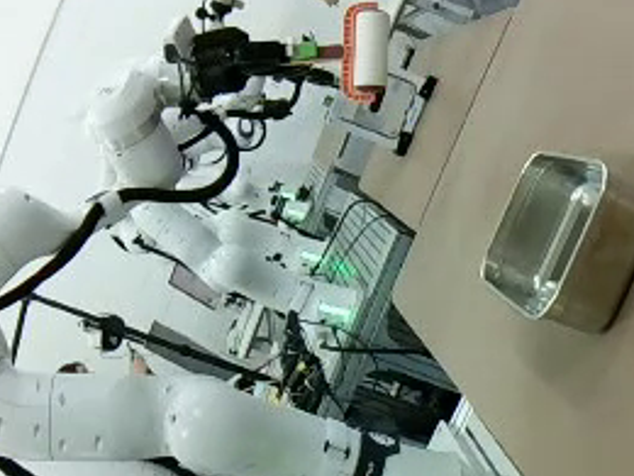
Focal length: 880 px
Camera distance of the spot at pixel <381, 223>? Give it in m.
approximately 2.459 meters

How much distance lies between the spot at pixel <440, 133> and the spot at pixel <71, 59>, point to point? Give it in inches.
approximately 93.2 inches

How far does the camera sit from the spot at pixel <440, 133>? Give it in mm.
approximately 2277 millimeters

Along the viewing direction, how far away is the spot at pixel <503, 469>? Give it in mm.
approximately 1024 millimeters

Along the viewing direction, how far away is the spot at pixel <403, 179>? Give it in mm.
approximately 2437 millimeters

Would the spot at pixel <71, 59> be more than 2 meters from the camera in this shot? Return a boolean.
true

